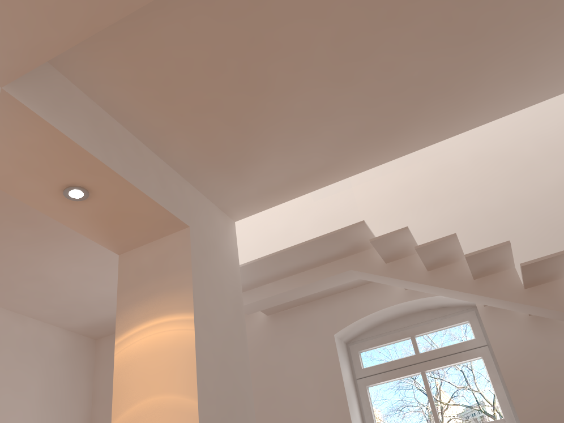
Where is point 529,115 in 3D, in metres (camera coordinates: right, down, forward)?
(2.41, -0.93, 4.90)

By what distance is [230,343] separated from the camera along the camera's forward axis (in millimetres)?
3483

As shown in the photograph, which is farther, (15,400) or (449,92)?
(15,400)

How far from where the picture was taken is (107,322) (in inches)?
223

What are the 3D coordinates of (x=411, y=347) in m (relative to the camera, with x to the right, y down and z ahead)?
(1.66, 1.75, 6.46)

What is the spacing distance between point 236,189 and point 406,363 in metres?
2.31

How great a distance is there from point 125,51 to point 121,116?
0.51m

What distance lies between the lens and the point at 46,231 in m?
4.04

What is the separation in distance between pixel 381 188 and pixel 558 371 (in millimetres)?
2293

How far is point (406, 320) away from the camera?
4.87m

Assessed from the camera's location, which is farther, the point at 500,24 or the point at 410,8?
the point at 500,24

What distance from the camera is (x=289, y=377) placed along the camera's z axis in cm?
475

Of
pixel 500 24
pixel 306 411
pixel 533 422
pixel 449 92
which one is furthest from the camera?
pixel 306 411

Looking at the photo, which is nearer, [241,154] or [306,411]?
[241,154]

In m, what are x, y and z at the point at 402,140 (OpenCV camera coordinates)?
(0.89, -0.53, 3.70)

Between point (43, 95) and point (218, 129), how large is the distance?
1.10m

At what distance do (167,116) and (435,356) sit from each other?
3193 mm

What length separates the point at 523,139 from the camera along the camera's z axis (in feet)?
15.8

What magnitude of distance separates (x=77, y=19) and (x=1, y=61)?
1.40 feet

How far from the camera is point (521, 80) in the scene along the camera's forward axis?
336 centimetres

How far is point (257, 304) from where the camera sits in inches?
180

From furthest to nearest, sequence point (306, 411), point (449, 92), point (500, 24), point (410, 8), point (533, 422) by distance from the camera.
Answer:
point (306, 411), point (533, 422), point (449, 92), point (500, 24), point (410, 8)

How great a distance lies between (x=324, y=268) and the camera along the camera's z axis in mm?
4355
